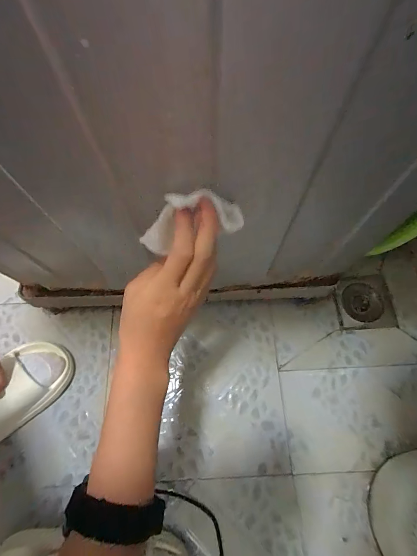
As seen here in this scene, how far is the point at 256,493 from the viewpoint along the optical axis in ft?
1.527

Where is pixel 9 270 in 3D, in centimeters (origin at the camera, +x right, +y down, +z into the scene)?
(-28.7, -1.1, 42.4)

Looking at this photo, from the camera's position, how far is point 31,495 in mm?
475

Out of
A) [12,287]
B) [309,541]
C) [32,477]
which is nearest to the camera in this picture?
[309,541]

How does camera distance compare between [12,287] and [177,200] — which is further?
[12,287]

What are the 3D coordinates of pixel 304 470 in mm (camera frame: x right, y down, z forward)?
(151, 302, 475)

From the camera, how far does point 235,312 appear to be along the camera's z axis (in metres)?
0.558

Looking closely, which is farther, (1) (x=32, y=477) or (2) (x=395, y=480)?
(1) (x=32, y=477)

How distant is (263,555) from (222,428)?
6.68 inches

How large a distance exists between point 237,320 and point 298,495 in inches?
11.19

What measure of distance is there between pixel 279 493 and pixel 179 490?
0.154 meters

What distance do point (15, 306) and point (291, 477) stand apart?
580 millimetres

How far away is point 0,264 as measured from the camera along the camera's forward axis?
0.401m

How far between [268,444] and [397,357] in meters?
0.280

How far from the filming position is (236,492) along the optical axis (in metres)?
0.466

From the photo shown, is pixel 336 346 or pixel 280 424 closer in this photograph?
pixel 280 424

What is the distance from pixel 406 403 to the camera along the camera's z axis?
20.33 inches

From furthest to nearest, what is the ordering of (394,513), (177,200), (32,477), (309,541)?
(32,477), (309,541), (394,513), (177,200)

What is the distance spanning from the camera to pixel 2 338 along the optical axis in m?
0.562

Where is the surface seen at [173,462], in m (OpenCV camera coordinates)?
(-0.057, 0.293, 0.480)

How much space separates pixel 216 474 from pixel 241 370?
16.2cm

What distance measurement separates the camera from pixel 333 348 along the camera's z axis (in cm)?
54.8

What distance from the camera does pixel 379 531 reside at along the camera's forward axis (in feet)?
1.274
